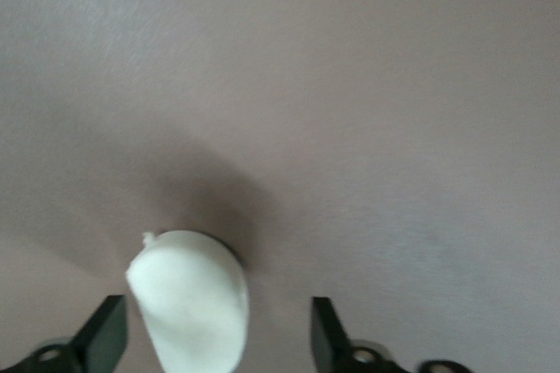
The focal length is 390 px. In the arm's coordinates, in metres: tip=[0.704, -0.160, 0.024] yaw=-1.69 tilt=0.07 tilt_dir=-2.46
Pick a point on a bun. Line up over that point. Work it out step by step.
Bun: pixel (191, 307)
Where the gripper would land: (217, 325)
Offset right in the picture ≈ -0.010 m
Offset up in the picture ≈ 0.011 m
Picture right, in the arm's axes = (cos(yaw), sin(yaw)) = (cos(-1.69), sin(-1.69)) = (-0.119, -0.993)
Picture up, in the arm's axes = (-sin(yaw), cos(yaw)) = (0.993, -0.119)
Move = offset right × picture right + offset up × picture up = -0.010 × (-0.119, -0.993) + 0.011 × (0.993, -0.119) = (0.012, 0.009) m
New position = tip + move = (0.704, -0.160) + (0.012, 0.009) = (0.716, -0.151) m
Length of the move = √(0.012² + 0.009²) = 0.015 m
Lined up already (within 0.02 m)? 0.015 < 0.02, so yes
